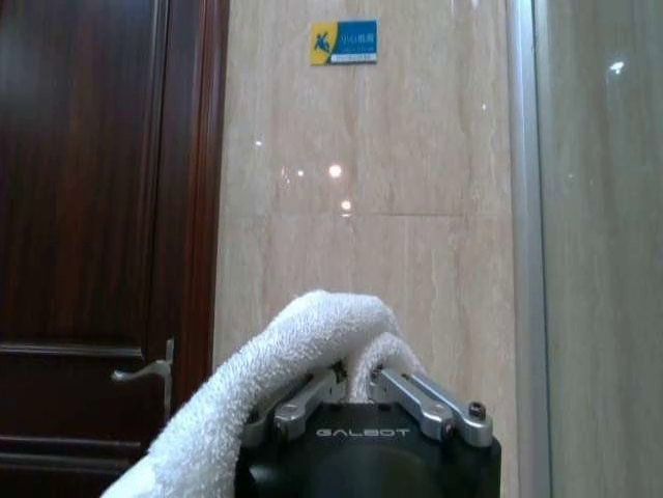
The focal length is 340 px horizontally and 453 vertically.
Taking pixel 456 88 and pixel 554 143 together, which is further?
pixel 456 88

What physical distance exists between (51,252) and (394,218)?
717 mm

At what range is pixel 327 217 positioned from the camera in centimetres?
55.5

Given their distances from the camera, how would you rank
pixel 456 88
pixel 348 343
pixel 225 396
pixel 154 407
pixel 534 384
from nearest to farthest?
pixel 225 396, pixel 348 343, pixel 534 384, pixel 456 88, pixel 154 407

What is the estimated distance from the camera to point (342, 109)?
1.872ft

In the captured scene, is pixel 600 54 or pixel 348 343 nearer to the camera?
pixel 348 343

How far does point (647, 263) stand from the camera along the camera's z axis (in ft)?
1.542

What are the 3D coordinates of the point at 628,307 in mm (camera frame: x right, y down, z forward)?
(416, 57, 470)

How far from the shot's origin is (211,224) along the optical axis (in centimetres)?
56.2

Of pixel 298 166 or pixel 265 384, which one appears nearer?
pixel 265 384

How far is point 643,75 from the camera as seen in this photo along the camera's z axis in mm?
500

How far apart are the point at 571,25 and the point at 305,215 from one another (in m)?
0.468

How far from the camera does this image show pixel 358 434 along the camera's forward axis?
12.3cm

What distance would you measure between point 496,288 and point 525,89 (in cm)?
23.6

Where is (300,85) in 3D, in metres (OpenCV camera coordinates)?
(-0.058, -0.219, 0.583)

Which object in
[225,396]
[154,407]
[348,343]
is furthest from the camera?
[154,407]

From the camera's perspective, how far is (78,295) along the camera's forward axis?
0.691 metres

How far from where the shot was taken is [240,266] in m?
0.564

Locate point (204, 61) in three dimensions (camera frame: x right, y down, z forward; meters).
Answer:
(-0.231, -0.256, 0.594)

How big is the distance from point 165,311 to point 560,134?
2.404 ft

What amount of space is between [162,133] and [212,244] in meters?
0.281

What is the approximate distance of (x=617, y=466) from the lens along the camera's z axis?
1.572 feet

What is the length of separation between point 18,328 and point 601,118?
3.638ft
